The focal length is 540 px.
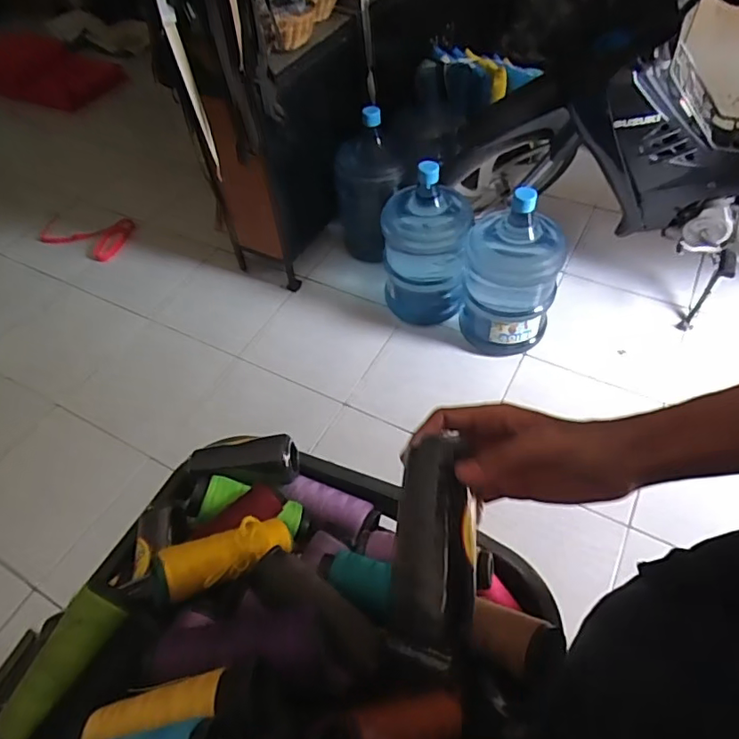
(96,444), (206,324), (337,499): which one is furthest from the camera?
(206,324)

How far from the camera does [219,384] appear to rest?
1591mm

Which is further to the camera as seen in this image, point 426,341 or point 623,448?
point 426,341

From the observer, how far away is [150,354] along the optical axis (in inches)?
65.64

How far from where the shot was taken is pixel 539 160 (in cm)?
166.1

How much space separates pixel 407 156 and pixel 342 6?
429 mm

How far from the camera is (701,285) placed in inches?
66.78

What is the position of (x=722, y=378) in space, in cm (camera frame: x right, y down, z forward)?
(109.3, 2.9, 166.8)

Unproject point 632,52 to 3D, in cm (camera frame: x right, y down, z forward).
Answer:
(61.0, -73.4, 124.9)

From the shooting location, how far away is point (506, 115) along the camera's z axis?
1.39 m

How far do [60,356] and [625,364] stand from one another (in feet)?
5.60

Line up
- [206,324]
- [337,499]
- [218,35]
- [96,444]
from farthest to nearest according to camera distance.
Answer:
[206,324] → [96,444] → [218,35] → [337,499]

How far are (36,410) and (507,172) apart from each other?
157.4 cm

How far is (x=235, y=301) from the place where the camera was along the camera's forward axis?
1.75 meters

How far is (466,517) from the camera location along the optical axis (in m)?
0.33

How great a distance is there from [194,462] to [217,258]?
1465 millimetres

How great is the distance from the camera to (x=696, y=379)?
164.8cm

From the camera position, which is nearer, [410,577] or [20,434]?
[410,577]

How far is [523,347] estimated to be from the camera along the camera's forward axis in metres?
1.58

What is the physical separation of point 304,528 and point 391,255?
115.9cm

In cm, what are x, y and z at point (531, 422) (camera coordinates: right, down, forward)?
(10.2, 3.3, 33.8)

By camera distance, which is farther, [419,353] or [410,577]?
[419,353]

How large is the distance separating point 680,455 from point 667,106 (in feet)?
4.51
